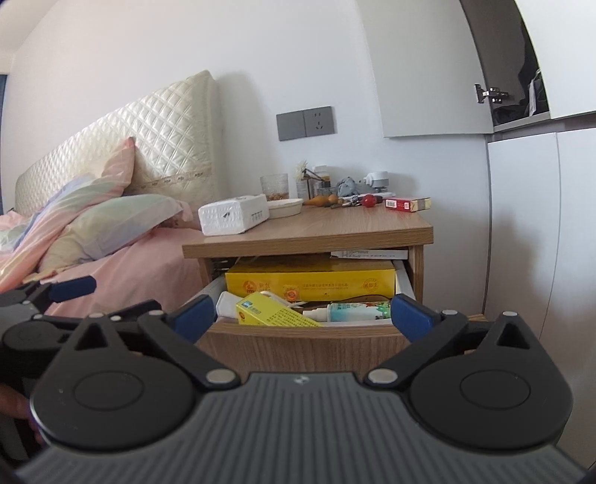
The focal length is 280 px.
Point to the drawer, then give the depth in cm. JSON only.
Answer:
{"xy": [298, 346], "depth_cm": 19.6}

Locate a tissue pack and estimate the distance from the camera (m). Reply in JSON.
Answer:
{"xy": [233, 216], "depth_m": 0.463}

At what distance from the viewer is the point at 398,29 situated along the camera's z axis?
0.631 m

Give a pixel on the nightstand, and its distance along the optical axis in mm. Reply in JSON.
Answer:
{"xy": [308, 231], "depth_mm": 422}

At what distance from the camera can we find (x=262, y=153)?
0.837 metres

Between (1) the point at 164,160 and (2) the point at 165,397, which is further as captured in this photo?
(1) the point at 164,160

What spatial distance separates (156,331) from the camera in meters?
0.074

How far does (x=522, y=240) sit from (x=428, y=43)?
2.021 feet

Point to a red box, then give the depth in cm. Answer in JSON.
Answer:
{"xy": [403, 204], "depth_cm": 48.6}

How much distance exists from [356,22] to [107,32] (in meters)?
1.210

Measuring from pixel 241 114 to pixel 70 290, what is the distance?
2.525 feet

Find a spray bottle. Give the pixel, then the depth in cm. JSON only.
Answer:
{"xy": [349, 311], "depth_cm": 37.5}

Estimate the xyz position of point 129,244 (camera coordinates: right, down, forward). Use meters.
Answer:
(-0.387, 0.028, 0.536)

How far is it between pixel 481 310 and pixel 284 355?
88.4cm

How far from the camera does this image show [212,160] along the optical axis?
30.67 inches

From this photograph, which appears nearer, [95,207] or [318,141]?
[95,207]

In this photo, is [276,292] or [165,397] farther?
[276,292]

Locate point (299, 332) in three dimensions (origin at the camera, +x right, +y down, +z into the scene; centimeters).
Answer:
(-0.2, 7.6, 20.1)

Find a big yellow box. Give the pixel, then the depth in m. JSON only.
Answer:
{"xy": [310, 281], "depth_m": 0.423}

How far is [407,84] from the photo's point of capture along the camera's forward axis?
26.60 inches

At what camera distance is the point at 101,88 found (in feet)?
3.006

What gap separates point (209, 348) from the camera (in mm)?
218

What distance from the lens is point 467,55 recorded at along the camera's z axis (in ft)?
1.955
